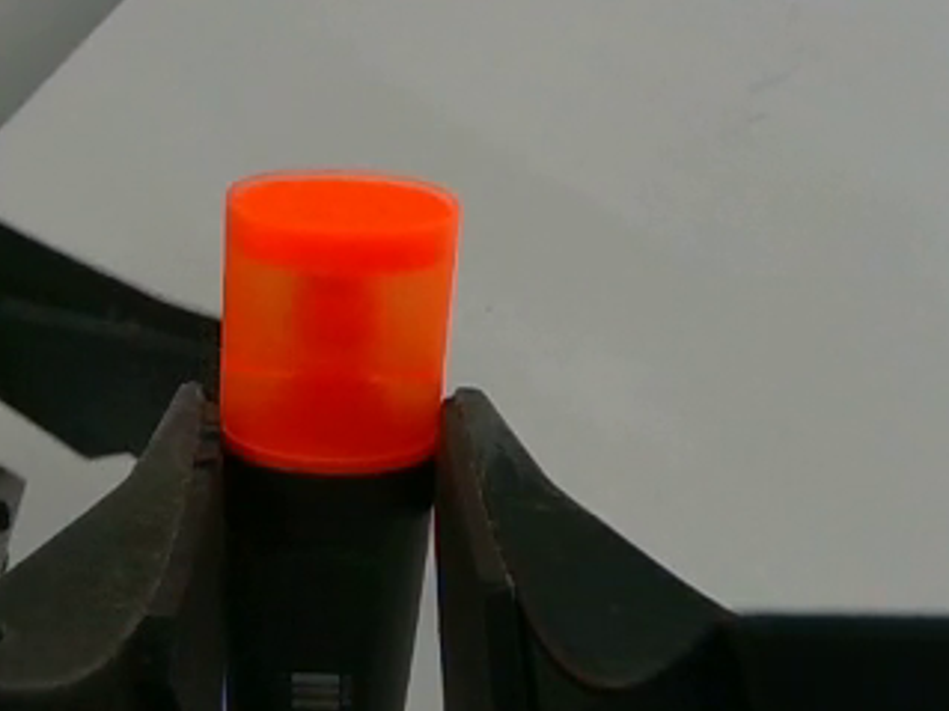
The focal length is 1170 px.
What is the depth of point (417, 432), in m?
0.14
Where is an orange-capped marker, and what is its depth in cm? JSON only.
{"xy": [334, 325], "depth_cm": 12.9}
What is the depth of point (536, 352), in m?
0.45
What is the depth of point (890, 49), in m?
0.46
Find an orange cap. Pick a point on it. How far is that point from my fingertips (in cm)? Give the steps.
Where the fingertips would meet: at (338, 421), depth ≈ 14.9 cm
Orange cap: at (343, 260), depth ≈ 12.7 cm
Ahead = object depth - fingertip depth = 12.7 - 14.9 = -2.2 cm
Right of the fingertips ≈ 0.1 cm
Down from the fingertips ≈ -2.1 cm
Straight-line distance = √(ahead² + right² + down²) = √((-2.2)² + 0.1² + (-2.1)²) = 3.0 cm
